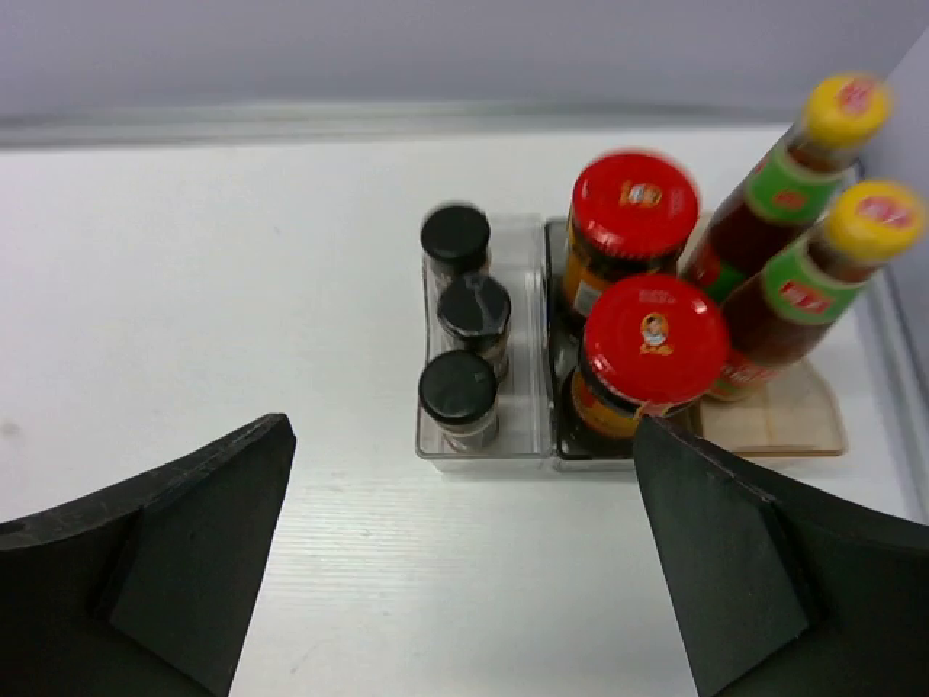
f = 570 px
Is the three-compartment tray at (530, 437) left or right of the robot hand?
Right.

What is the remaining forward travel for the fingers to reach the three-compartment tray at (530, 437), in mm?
127 millimeters.

